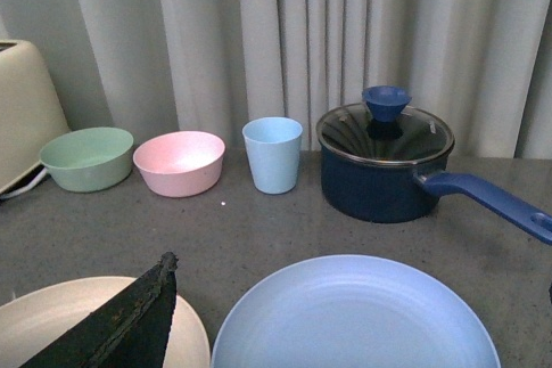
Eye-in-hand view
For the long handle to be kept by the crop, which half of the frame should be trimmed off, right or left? Left
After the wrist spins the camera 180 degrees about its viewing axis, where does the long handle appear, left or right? Left
